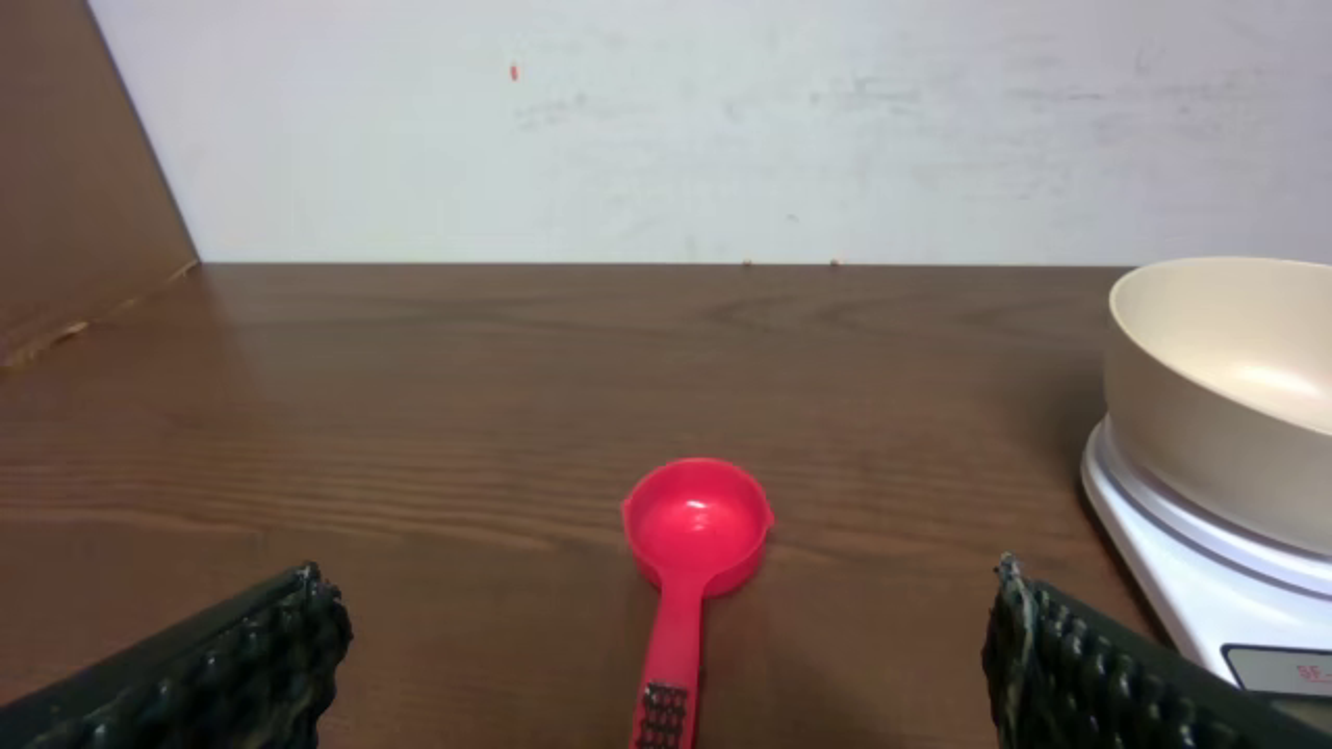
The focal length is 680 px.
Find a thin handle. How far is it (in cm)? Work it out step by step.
Position in the image: (669, 689)
Edge pixels: (647, 664), (698, 670)
Size in the image = √((698 - 647)² + (670 - 664)²) = 51 px
Actual size ≈ 1.9 cm
Distance = focal length · actual size / size in the image = 680 · 1.9 / 51 = 25.3 cm
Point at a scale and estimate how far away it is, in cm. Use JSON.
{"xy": [1237, 589], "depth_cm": 26.2}
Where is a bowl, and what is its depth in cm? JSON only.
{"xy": [1218, 356], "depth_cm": 34.3}
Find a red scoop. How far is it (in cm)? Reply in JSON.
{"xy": [696, 508], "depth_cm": 31.7}
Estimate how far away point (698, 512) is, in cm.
31.7
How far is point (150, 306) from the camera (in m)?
0.588
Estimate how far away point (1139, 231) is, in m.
0.562
